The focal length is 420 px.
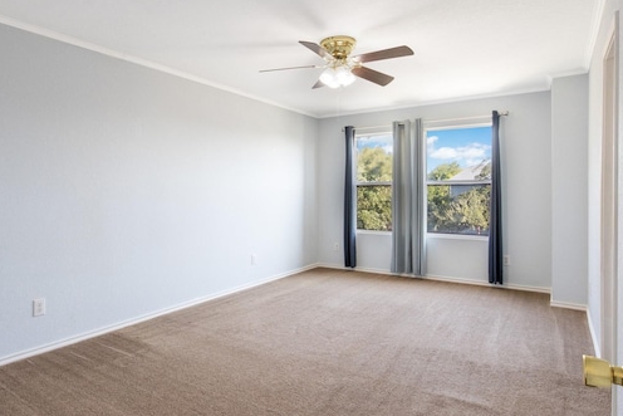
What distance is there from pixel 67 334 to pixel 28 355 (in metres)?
0.31

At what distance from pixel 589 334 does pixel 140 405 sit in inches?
143

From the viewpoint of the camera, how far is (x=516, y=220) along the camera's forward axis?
18.1 ft

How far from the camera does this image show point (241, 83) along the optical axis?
4.75m

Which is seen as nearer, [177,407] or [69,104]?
[177,407]

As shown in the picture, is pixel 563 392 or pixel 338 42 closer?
pixel 563 392

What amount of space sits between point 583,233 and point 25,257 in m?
5.10

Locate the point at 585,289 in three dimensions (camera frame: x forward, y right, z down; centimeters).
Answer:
(457, 278, 83)

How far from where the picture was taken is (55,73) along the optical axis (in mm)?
3159

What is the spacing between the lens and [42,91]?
10.1 feet

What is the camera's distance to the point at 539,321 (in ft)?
13.8

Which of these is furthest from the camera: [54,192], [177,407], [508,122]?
[508,122]

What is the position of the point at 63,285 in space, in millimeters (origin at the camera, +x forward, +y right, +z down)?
(3256, -2000, 627)

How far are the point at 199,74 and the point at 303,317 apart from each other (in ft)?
8.98

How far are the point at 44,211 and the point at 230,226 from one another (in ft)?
7.19

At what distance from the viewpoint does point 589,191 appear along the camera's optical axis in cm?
409

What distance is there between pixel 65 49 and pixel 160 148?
3.90 feet

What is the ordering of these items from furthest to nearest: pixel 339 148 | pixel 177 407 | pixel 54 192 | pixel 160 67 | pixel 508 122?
pixel 339 148, pixel 508 122, pixel 160 67, pixel 54 192, pixel 177 407

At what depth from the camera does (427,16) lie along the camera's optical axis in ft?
9.95

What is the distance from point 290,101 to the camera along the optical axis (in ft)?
18.7

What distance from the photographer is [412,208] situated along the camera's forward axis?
6011 millimetres

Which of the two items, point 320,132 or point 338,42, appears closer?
point 338,42

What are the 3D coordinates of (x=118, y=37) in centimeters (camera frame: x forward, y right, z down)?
(326, -157, -139)
